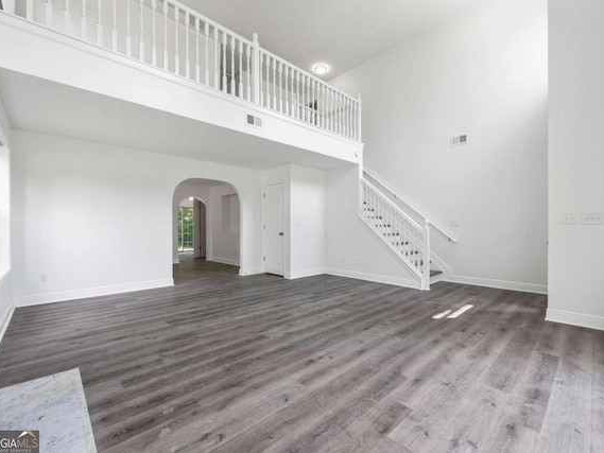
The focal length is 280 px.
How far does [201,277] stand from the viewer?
20.4ft

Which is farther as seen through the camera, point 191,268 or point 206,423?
point 191,268

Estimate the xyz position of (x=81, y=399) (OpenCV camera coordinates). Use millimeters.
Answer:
(-1398, 1099, 1821)

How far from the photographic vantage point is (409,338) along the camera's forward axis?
2.76m

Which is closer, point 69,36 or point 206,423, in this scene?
point 206,423

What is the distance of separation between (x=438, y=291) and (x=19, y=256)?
631 centimetres

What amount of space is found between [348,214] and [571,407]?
469 centimetres

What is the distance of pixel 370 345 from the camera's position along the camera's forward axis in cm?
262

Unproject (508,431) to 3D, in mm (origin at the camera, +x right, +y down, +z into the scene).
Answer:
(1145, 1129, 1497)

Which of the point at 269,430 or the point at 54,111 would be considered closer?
the point at 269,430

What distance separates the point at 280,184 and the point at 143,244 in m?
2.93

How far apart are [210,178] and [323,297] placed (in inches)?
136

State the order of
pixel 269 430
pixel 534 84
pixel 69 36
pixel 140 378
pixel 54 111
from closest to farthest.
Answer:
pixel 269 430 < pixel 140 378 < pixel 69 36 < pixel 54 111 < pixel 534 84

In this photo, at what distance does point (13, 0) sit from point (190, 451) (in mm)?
3938

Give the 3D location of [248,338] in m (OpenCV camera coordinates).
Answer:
(-0.52, 1.12, 2.80)

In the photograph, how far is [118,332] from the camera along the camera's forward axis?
3011 mm

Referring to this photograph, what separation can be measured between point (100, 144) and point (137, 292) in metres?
2.47

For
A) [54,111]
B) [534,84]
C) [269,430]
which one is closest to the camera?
[269,430]

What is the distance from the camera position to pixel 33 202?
4060mm

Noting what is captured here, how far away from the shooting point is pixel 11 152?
388 cm

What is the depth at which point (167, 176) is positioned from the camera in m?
5.29

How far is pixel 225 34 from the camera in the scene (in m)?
3.88

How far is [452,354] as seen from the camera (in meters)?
2.41
